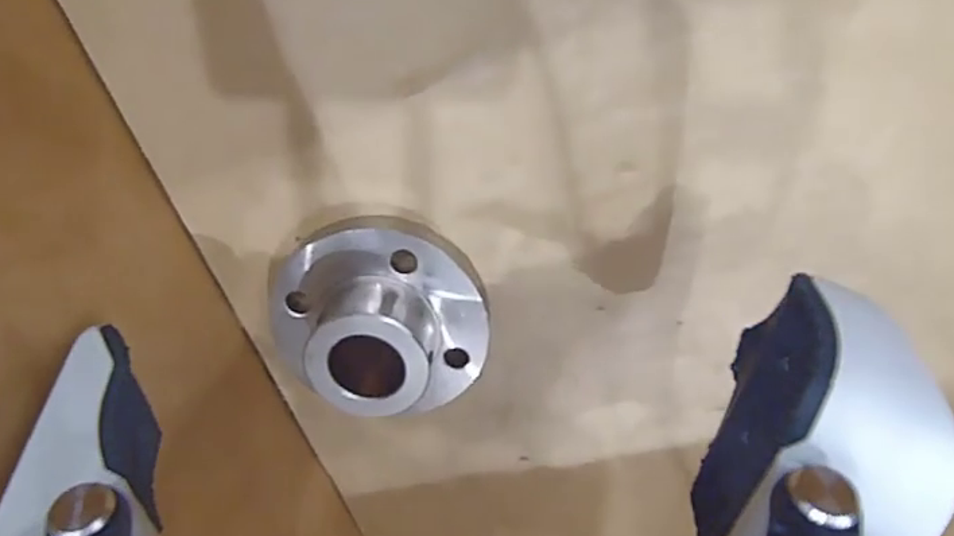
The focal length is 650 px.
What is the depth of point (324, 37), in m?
0.133
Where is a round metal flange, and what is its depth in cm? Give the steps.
Position in the image: (377, 306)
Opposite edges: (271, 317), (488, 317)
Apparent size = 488 - 271 = 217 px
Physical size ≈ 5.4 cm
Depth = focal length * physical size / apparent size = 650 * 5.4 / 217 = 16.2 cm
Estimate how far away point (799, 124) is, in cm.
13.2
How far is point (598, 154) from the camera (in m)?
0.139
